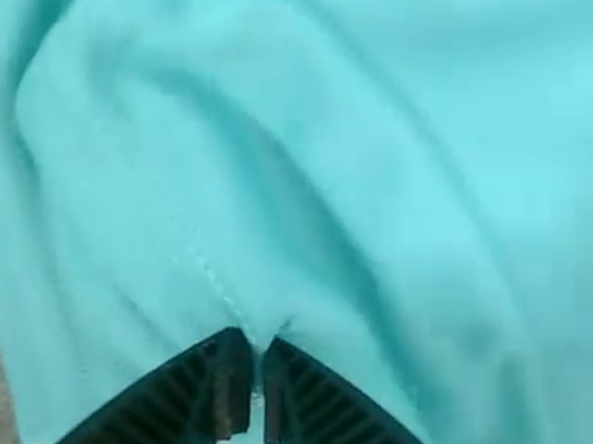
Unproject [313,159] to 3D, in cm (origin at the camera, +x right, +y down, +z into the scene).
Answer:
(0.3, -1.2, 12.8)

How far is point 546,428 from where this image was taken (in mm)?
146

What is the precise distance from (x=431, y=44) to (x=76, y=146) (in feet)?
0.217

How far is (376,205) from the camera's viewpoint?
130 millimetres

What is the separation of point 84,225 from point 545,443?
0.107 metres

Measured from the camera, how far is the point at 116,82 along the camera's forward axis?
122 millimetres

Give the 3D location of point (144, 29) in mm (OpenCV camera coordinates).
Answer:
(-26, -33, 119)

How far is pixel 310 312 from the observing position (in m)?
0.131

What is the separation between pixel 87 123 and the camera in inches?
4.88

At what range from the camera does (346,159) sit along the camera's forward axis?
0.416ft

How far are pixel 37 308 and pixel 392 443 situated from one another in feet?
0.270

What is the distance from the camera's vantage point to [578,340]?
0.139m

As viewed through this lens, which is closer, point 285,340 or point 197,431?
point 197,431

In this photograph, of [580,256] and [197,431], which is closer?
[197,431]

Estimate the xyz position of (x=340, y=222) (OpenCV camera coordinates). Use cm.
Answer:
(0.8, 0.0, 13.1)

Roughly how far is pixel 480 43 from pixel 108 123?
0.219ft

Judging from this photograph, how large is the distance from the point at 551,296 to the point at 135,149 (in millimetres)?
85

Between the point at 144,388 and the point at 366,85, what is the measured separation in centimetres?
6.4

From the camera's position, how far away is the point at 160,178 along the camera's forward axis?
12.6cm

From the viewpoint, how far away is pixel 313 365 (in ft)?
0.392
